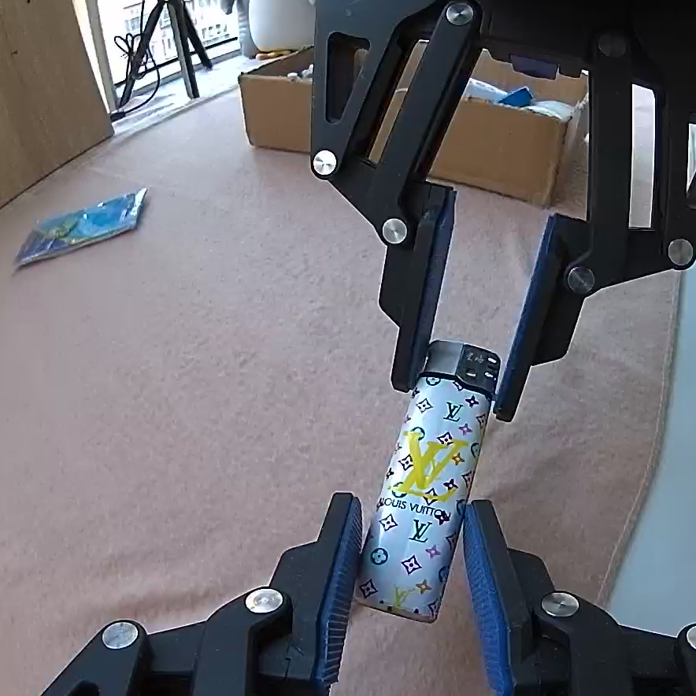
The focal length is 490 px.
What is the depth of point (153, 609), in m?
0.141
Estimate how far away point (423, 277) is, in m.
0.107
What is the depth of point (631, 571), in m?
0.151
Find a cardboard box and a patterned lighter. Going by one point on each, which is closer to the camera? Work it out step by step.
Cardboard box: pixel (498, 148), depth ≈ 27.6 cm
Patterned lighter: pixel (416, 521), depth ≈ 10.8 cm
Compare the depths: 10.8 < 27.6
Closer to the camera: patterned lighter
